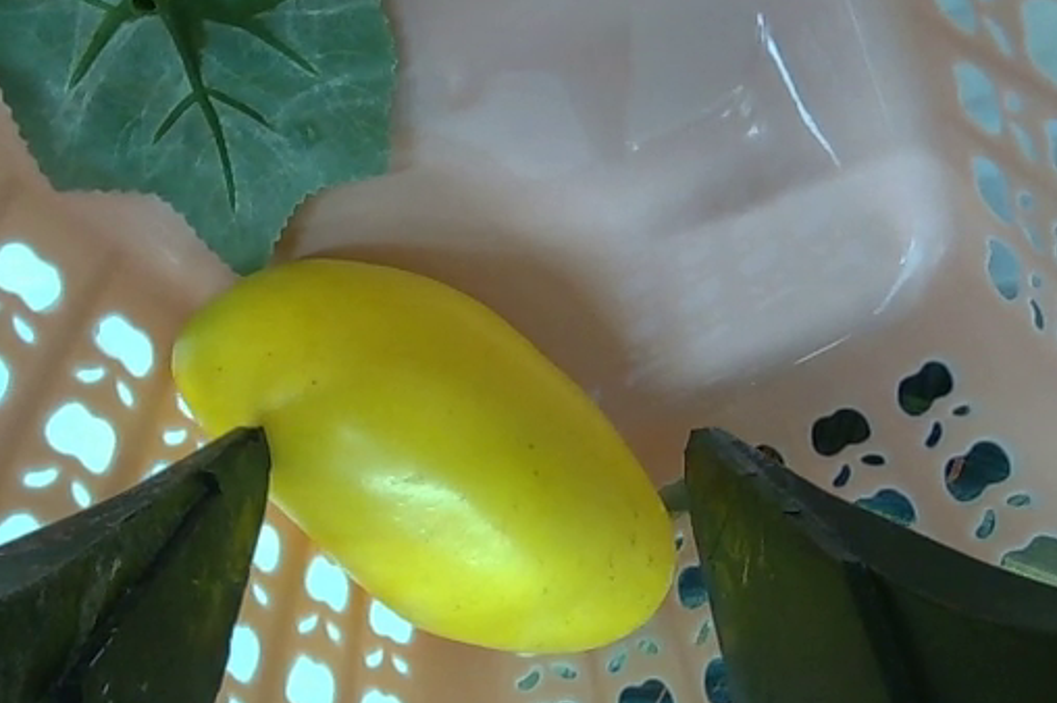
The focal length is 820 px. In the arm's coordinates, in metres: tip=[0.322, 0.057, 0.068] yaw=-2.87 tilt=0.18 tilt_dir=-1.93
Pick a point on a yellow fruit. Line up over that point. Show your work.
Yellow fruit: pixel (446, 464)
Spot straight below the gripper: (478, 427)
Offset right in the picture: about -0.006 m
Offset up in the picture: about 0.000 m
Picture right, in the arm's axes = (cos(yaw), sin(yaw)) = (cos(-2.87), sin(-2.87)) = (-0.963, -0.268)
Picture up, in the arm's axes = (-sin(yaw), cos(yaw)) = (0.268, -0.963)
Move = offset right * picture right + offset up * picture up = -0.006 * (-0.963, -0.268) + 0.000 * (0.268, -0.963) = (0.006, 0.002) m
Target = tip + move = (0.322, 0.057) + (0.006, 0.002) = (0.328, 0.059) m
Distance to move = sqrt(0.006^2 + 0.002^2) = 0.006 m
Lined up already (within 0.02 m)? 0.006 < 0.02, so yes
